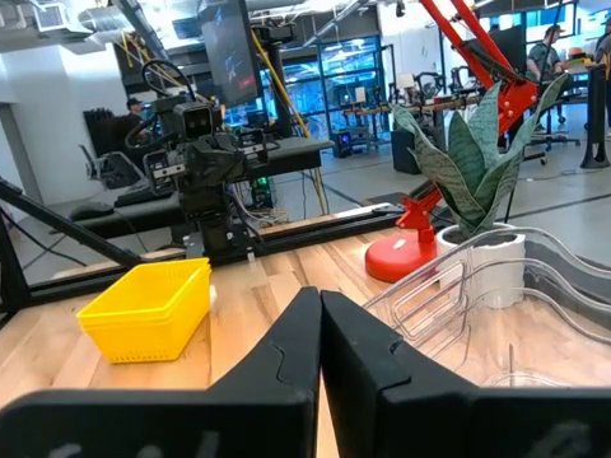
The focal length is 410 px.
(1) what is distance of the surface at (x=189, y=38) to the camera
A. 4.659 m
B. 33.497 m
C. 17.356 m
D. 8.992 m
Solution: A.
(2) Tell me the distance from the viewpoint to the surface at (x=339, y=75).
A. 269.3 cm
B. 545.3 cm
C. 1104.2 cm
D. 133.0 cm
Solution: B.
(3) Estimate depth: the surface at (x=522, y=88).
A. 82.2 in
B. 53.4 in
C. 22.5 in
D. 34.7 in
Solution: C.
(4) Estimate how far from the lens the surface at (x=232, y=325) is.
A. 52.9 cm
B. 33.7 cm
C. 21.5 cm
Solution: A.
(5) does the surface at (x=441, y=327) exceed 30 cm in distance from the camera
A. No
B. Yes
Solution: B.
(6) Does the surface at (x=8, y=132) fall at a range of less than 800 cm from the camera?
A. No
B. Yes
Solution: B.
